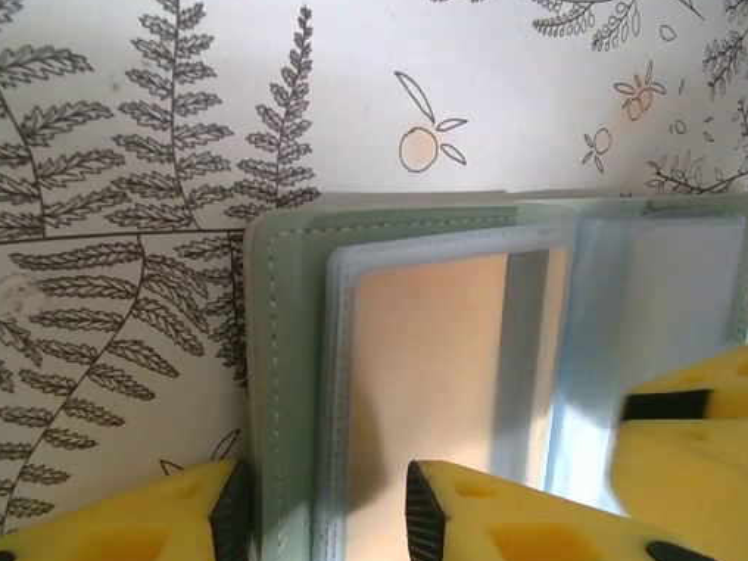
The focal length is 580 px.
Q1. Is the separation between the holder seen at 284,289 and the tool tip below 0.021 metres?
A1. no

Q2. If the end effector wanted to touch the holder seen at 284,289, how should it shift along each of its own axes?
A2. left by 0.007 metres, then up by 0.032 metres, then forward by 0.007 metres

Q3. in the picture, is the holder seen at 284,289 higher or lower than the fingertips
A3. higher

